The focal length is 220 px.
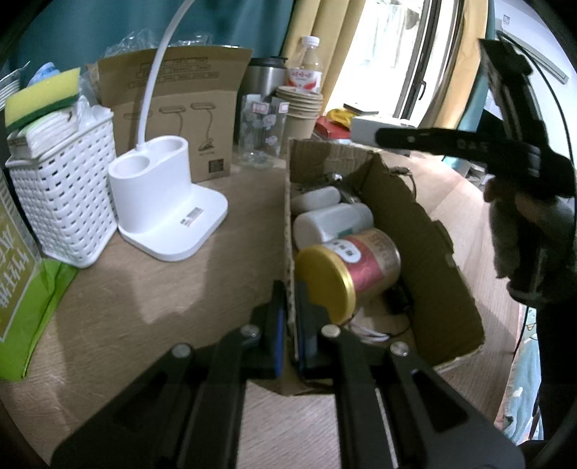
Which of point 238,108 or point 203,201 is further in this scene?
point 238,108

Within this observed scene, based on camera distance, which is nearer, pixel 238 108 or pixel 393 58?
pixel 238 108

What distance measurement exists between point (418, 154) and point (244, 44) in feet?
1.847

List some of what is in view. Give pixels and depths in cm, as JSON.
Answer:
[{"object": "cardboard box", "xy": [429, 231], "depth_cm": 16.0}]

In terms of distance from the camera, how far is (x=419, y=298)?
0.515 ft

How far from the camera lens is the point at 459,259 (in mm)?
245

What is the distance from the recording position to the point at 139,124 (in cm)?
14.6

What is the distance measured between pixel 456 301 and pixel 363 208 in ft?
0.406

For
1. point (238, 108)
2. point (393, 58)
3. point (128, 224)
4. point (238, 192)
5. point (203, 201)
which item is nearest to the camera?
point (128, 224)

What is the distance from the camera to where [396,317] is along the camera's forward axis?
164 mm

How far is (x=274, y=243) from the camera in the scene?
21.0 centimetres

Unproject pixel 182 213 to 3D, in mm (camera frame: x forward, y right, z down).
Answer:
(201, -104, -19)

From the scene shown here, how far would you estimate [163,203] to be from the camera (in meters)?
0.181

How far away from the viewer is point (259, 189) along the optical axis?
0.888 ft

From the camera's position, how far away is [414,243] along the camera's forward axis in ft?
0.584

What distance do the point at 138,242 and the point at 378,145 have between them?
0.237m

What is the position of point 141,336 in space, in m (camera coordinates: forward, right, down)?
(0.120, -0.104, 0.075)

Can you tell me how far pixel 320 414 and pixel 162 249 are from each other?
0.175 metres
